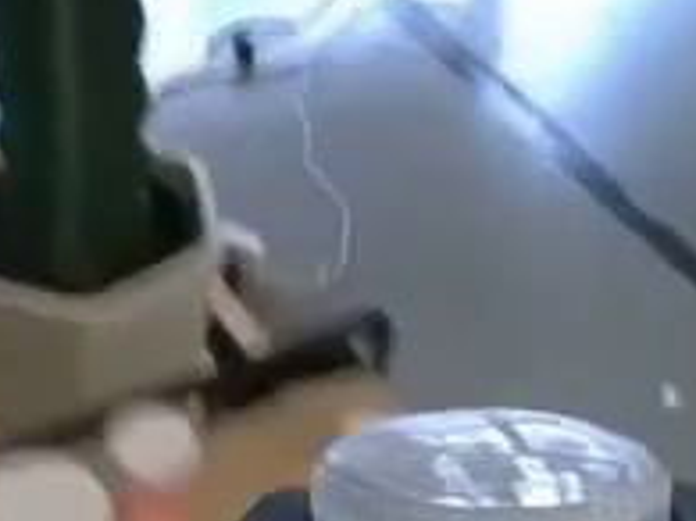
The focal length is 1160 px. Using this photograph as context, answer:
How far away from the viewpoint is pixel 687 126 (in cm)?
253.0

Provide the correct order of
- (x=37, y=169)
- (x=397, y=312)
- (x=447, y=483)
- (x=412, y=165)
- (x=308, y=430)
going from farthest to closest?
1. (x=412, y=165)
2. (x=397, y=312)
3. (x=37, y=169)
4. (x=308, y=430)
5. (x=447, y=483)

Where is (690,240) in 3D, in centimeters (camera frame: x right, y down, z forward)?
(67.1, -3.6, 223.9)

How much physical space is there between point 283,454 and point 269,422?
0.060ft

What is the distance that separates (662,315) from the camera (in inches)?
81.21

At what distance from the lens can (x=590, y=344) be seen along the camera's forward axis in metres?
1.984

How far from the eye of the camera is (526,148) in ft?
7.870

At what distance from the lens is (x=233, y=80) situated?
2444 mm

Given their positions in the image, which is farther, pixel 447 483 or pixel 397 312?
pixel 397 312

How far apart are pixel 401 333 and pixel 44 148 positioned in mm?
1478

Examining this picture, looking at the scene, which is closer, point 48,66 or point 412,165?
point 48,66

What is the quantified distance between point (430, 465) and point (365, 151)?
2231mm

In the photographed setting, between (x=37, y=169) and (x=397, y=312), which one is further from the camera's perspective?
(x=397, y=312)

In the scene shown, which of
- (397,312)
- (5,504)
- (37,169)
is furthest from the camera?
(397,312)

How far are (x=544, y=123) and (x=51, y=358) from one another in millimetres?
2064

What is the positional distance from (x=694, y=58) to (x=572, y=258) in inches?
34.26

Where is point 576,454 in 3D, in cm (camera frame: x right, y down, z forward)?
(2.1, 1.8, 10.4)

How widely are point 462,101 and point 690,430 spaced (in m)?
0.936

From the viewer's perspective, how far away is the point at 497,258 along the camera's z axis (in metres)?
2.125

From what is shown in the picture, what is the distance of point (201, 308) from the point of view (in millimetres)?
557

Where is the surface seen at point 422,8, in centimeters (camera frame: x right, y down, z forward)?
(18.1, -59.0, 276.8)

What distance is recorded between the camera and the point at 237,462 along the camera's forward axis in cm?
44.8

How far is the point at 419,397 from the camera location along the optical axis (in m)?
1.844
